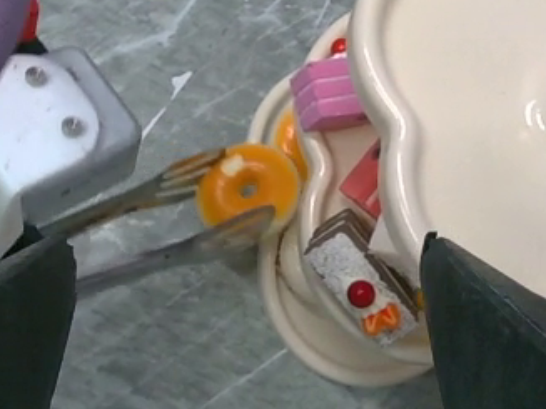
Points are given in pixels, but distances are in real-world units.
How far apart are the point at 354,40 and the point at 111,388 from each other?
0.304 meters

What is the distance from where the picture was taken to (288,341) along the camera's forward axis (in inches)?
18.70

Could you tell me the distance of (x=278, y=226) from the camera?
447mm

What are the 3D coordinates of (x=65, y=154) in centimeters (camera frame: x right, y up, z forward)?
(-5.8, 1.4, 18.4)

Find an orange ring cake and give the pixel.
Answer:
(246, 187)

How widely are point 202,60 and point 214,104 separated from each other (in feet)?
0.121

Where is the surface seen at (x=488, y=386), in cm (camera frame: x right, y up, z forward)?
(3.3, -2.8, 10.4)

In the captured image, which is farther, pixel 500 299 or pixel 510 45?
pixel 510 45

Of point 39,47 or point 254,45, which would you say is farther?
point 254,45

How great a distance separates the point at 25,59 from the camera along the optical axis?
191 millimetres

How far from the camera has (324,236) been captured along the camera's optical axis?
0.336 meters

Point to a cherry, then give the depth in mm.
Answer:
[361, 296], 323 mm

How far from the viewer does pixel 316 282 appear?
352 millimetres

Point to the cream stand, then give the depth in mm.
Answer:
(541,89), 279 mm

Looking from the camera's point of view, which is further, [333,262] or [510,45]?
[333,262]

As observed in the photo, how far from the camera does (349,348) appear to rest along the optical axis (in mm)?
480

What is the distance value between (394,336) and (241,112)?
0.239 meters

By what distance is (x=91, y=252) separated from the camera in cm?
47.1

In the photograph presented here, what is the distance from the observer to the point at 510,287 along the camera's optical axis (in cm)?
11.1

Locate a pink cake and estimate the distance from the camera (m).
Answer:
(328,89), 0.348 m
